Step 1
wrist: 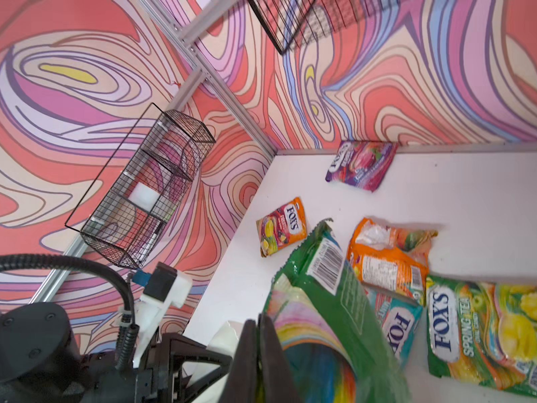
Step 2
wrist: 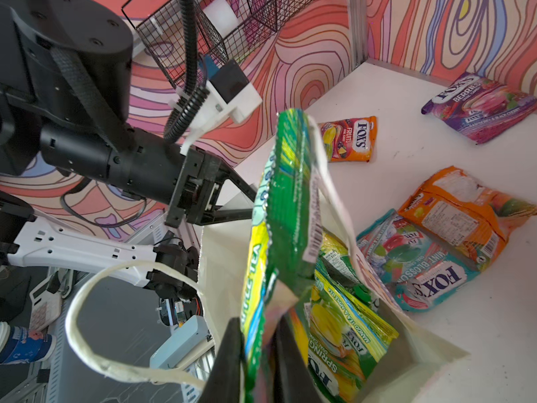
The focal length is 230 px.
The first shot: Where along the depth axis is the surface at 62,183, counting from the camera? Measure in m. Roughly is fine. Approx. 0.50 m
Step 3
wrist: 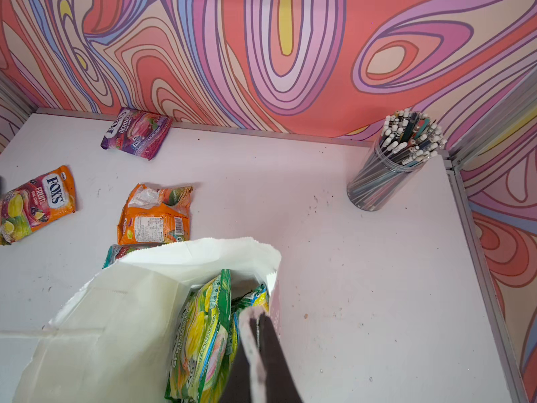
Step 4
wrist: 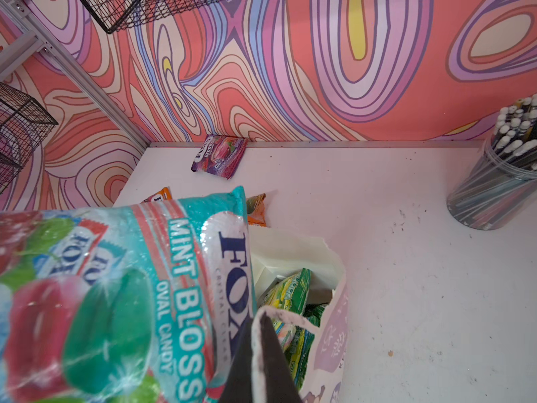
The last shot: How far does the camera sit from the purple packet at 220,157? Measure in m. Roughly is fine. Approx. 0.63 m
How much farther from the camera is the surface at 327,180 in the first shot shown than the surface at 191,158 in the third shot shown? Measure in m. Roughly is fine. 0.09 m
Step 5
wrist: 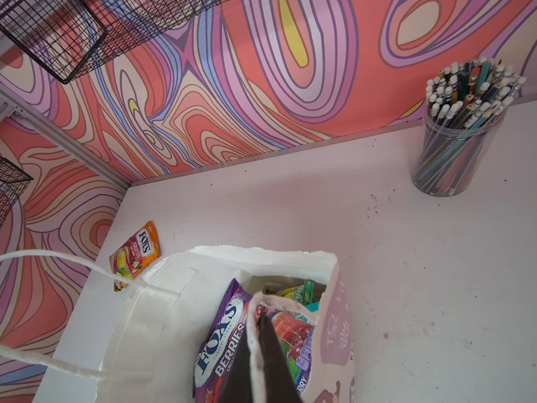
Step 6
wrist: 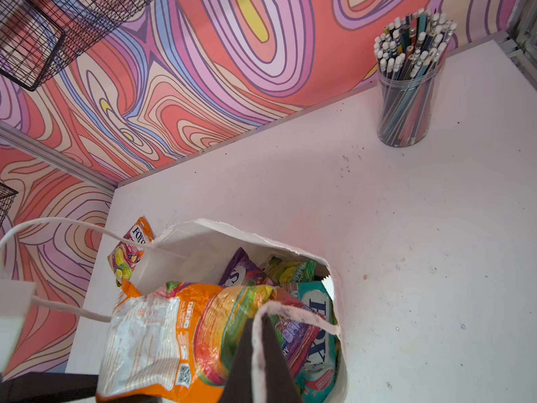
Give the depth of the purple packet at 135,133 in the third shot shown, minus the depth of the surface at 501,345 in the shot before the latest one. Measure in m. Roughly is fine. 0.24 m
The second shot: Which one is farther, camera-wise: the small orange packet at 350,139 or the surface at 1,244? The small orange packet at 350,139
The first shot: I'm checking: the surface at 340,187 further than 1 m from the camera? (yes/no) No
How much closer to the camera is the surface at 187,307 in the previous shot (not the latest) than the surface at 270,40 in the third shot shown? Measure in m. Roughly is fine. 0.17 m
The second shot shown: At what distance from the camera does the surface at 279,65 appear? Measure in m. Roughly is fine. Approx. 0.66 m
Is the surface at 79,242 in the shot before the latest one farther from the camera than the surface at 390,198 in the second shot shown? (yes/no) Yes
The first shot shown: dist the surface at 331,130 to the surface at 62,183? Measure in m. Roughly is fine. Approx. 0.71 m
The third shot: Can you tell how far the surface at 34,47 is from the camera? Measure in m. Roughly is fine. Approx. 0.49 m
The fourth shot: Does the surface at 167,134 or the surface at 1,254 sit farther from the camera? The surface at 167,134
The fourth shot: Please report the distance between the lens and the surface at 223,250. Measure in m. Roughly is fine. Approx. 0.12 m
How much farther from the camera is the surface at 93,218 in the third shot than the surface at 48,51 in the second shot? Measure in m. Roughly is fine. 0.35 m
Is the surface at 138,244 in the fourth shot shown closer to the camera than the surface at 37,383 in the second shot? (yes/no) Yes
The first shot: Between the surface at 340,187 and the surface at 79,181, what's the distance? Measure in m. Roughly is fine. Approx. 0.66 m
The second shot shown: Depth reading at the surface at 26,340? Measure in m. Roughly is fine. Approx. 0.54 m
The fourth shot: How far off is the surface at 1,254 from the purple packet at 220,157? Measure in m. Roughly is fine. Approx. 0.56 m
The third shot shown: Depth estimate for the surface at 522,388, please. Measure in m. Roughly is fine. Approx. 0.39 m
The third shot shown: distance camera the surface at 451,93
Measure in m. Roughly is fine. Approx. 0.49 m
